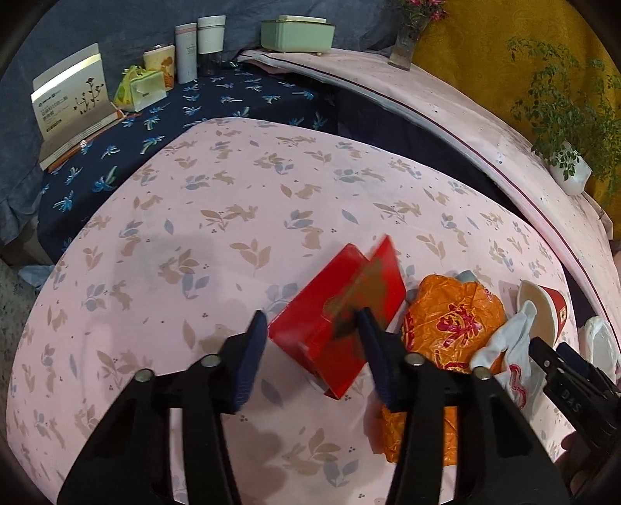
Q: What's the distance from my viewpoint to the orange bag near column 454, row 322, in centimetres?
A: 13.2cm.
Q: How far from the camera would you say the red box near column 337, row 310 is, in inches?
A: 4.4in.
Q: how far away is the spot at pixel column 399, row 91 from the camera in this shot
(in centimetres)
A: 36.9cm.
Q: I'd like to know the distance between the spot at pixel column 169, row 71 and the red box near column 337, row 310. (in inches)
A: 27.3in.
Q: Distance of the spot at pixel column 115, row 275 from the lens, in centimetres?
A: 15.3cm.
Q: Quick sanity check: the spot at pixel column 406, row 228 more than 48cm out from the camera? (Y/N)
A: N.
